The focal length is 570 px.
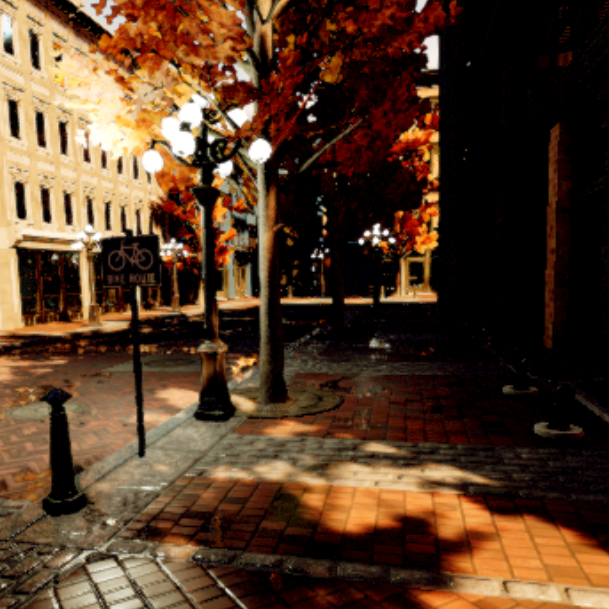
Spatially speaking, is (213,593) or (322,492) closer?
(213,593)

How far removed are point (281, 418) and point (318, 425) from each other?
0.50 m

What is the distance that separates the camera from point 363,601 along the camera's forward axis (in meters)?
2.81

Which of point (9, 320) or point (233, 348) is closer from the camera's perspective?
point (233, 348)

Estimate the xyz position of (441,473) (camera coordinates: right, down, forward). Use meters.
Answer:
(1.08, 1.37, 4.63)

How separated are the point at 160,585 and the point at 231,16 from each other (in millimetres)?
3957

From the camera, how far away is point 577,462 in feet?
16.1

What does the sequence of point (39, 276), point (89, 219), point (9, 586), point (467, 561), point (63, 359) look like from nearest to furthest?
1. point (9, 586)
2. point (467, 561)
3. point (63, 359)
4. point (39, 276)
5. point (89, 219)

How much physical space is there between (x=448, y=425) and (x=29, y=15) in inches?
927

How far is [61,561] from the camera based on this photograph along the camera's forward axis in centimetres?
309

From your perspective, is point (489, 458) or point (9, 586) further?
point (489, 458)

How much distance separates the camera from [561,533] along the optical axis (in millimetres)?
3623

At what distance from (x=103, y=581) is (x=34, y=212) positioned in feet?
71.2

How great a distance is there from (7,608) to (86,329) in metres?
17.8

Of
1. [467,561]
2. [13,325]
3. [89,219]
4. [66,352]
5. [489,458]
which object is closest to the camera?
[467,561]

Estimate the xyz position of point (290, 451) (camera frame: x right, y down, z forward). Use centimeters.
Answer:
(-15, 138, 518)

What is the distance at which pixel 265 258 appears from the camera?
686cm

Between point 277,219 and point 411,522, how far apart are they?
4058 millimetres

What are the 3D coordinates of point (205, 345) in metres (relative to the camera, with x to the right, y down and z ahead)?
(-1.15, 0.48, 6.35)

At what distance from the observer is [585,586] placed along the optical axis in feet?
9.68

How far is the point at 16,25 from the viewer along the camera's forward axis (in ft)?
70.2

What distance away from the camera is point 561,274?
8.09 meters

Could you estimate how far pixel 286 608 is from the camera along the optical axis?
272cm
